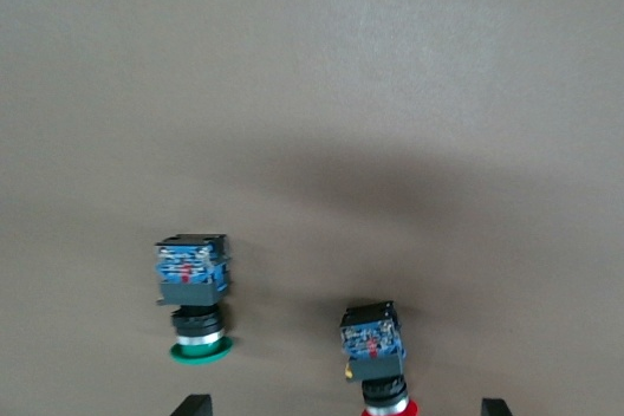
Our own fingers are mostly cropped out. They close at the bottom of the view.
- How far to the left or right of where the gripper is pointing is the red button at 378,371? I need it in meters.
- Right by 0.010 meters.
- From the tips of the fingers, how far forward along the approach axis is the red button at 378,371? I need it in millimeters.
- 115 millimeters.
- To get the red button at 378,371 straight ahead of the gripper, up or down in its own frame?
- Down.
